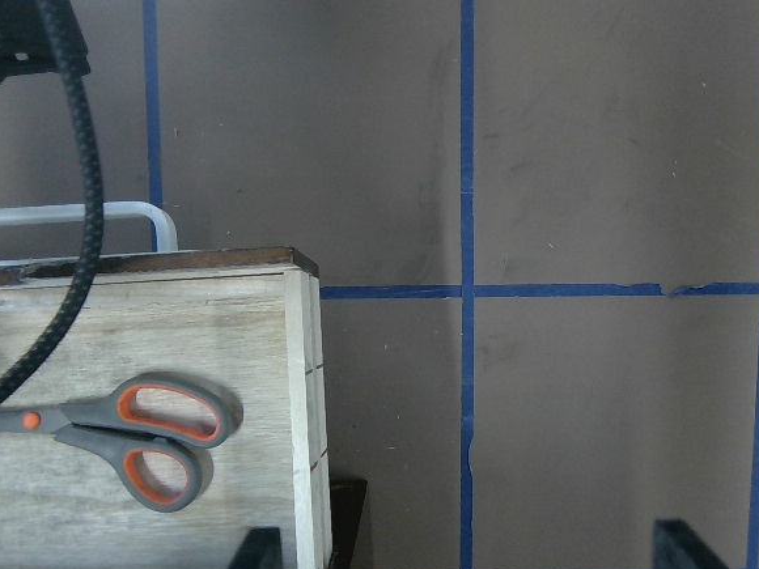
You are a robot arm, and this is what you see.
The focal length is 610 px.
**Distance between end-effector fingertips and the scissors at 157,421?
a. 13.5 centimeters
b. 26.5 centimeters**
b

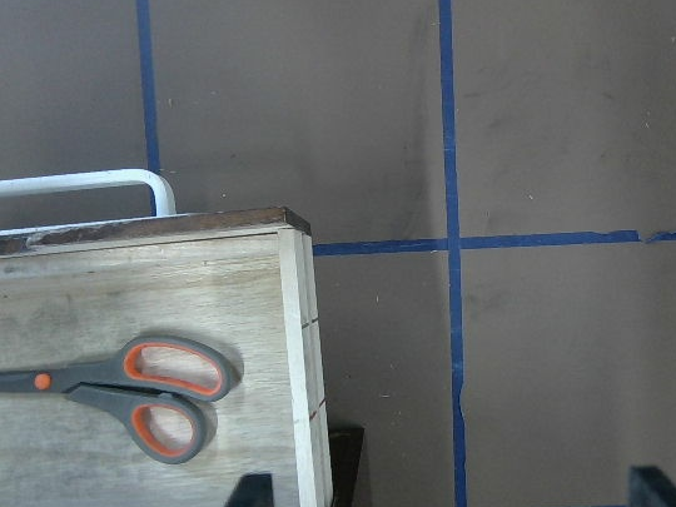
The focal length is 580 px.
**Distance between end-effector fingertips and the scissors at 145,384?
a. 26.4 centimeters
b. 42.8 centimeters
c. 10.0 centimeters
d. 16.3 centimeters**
a

